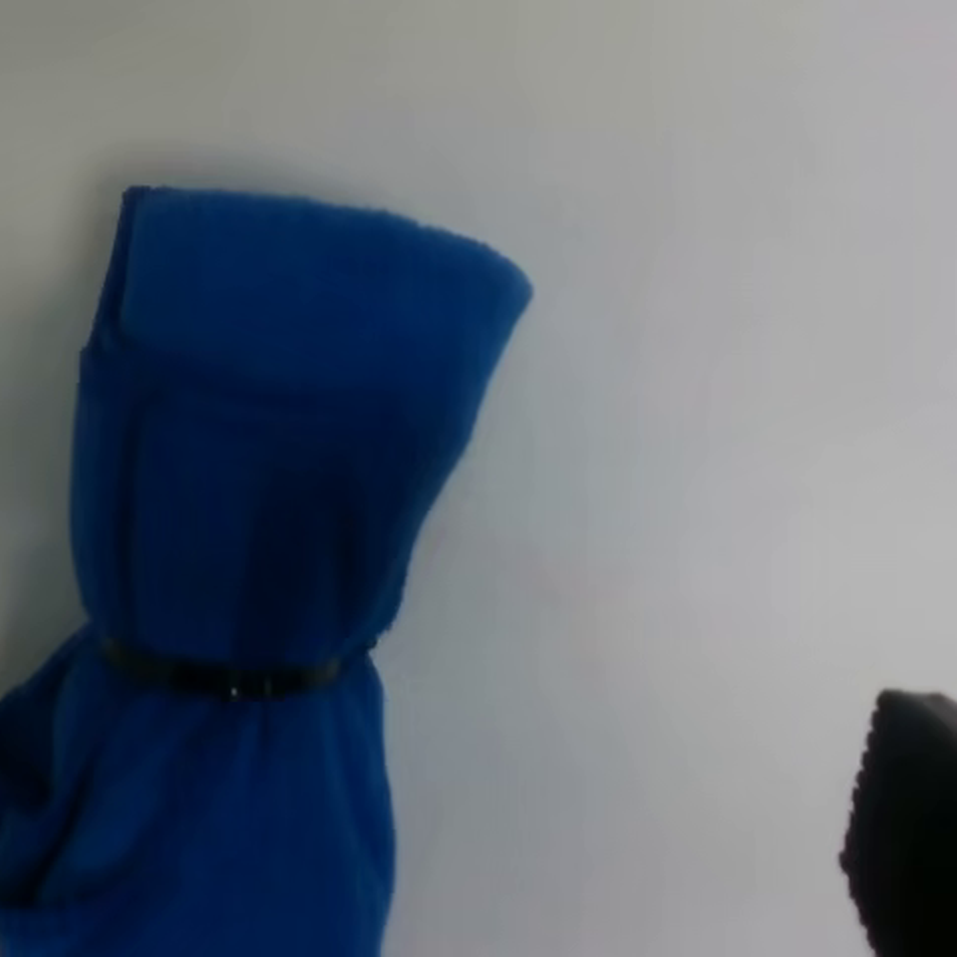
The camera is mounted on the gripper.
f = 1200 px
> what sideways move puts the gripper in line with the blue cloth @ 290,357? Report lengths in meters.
0.013 meters to the left
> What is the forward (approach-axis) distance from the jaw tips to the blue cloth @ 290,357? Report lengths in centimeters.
7.4 centimeters
